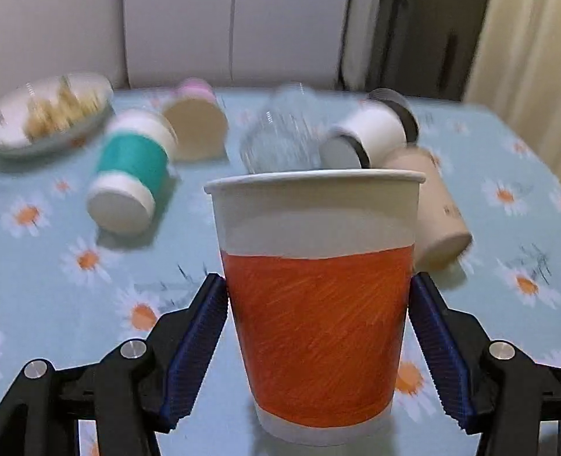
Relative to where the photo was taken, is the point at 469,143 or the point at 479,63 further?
the point at 479,63

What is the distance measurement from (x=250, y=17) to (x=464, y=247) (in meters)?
1.481

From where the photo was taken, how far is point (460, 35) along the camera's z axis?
982 millimetres

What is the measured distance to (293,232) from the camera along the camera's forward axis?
9.5cm

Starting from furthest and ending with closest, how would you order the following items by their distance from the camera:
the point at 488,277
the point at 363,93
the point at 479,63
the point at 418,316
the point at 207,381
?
the point at 363,93 > the point at 479,63 > the point at 488,277 > the point at 207,381 > the point at 418,316

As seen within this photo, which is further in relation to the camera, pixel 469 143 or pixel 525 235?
pixel 469 143

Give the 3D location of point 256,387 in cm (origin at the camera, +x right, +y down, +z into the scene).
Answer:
(-1.0, 5.7, 11.9)

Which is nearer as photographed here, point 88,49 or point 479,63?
point 479,63

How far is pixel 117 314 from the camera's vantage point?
23.0 centimetres

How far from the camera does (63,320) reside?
0.220 meters

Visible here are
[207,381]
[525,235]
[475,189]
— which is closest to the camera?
[207,381]

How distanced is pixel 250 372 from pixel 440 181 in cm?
22.4

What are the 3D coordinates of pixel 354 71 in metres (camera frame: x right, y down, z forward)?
(0.318, -0.680, 1.442)

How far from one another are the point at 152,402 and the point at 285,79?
169.2 cm

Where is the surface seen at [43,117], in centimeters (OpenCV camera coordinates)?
(-30.7, -12.9, 37.0)

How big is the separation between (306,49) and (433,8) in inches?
27.08

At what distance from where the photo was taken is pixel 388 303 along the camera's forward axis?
0.334 ft

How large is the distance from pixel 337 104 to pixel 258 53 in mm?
1208

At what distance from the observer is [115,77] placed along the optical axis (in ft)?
4.682

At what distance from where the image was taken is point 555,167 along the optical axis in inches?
33.75

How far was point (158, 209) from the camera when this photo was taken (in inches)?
12.36

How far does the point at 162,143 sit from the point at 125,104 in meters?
0.233

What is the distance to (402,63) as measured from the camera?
1079 mm
